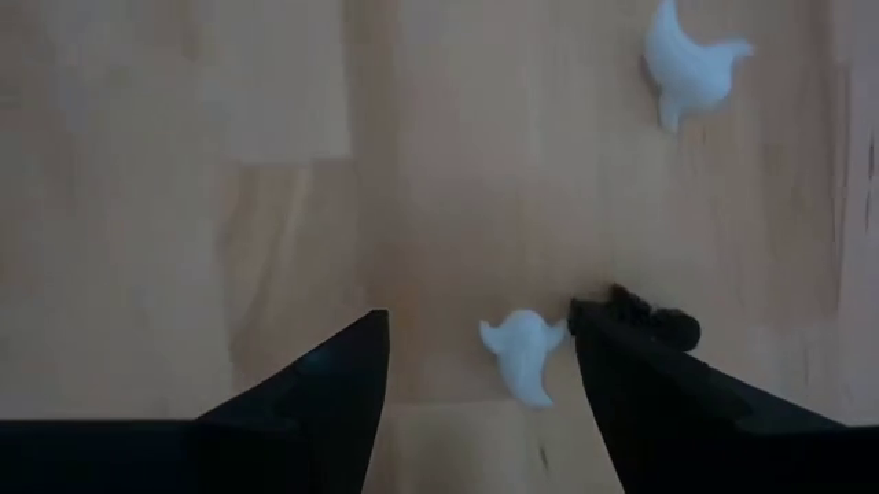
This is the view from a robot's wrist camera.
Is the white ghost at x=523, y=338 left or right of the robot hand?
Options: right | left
right
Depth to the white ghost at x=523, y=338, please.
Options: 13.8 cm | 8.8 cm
13.8 cm
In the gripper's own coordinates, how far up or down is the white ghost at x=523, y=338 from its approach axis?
Down by 1.8 cm
